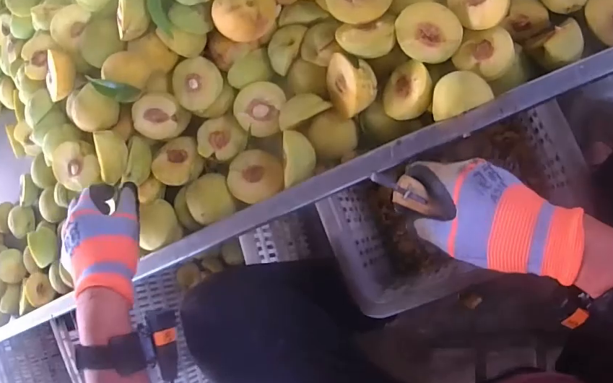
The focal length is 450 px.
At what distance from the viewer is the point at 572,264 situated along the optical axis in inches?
10.45

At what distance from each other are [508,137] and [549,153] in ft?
0.433

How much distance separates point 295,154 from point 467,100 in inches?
6.83

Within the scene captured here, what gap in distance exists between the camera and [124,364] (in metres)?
0.349

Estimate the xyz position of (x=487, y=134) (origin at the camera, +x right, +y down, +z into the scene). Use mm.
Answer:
(326, -106, 754)

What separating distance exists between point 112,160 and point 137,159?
0.111 ft

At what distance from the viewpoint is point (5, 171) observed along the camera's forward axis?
2.322ft

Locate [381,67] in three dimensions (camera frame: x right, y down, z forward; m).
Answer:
(0.077, -0.127, 0.438)

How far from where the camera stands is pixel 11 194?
69.5cm

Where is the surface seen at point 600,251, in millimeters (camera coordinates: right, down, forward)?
(205, 36, 258)

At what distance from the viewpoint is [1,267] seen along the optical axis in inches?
24.90

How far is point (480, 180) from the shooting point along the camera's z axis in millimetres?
309

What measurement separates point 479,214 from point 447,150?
0.505 meters

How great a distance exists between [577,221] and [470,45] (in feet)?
0.628

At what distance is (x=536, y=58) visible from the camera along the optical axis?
1.243ft

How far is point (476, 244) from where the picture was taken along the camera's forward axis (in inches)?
11.89

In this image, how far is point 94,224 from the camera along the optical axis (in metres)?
0.389
